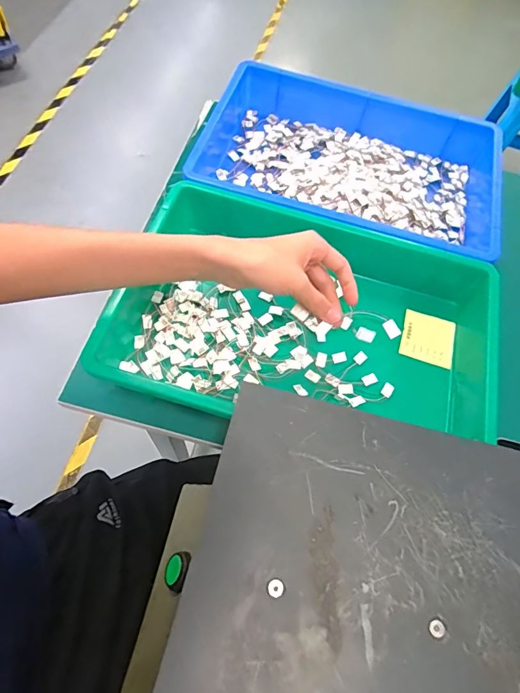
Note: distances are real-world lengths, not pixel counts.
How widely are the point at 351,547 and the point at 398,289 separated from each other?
14.63 inches

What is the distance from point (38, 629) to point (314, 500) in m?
0.291

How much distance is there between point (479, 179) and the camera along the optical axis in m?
0.705

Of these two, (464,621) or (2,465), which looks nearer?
(464,621)

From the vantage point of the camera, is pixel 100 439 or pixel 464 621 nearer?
pixel 464 621

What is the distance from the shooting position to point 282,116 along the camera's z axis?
0.745 meters

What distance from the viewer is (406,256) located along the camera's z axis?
56.0 cm

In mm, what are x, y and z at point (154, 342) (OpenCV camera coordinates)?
(-132, -5, 521)

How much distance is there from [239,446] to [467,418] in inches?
11.52

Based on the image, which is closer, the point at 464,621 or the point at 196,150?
the point at 464,621

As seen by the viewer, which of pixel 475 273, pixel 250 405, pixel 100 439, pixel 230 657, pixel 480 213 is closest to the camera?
pixel 230 657

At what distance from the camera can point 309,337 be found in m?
0.545

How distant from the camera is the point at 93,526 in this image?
0.491 m

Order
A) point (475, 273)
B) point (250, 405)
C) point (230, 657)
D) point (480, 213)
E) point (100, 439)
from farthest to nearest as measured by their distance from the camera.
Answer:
1. point (100, 439)
2. point (480, 213)
3. point (475, 273)
4. point (250, 405)
5. point (230, 657)

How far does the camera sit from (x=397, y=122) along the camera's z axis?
2.332 ft

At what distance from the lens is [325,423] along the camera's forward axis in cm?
39.9

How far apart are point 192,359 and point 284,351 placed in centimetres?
11.7

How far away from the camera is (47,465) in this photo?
1.355m

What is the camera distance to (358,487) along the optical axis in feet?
1.233

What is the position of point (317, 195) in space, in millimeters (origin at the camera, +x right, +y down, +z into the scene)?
(87, -227, 624)

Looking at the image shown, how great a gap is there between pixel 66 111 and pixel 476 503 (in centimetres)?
228.6

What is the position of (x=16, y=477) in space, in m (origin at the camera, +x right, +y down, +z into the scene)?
(-0.774, 0.417, 1.327)

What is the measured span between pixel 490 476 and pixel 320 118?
25.04 inches
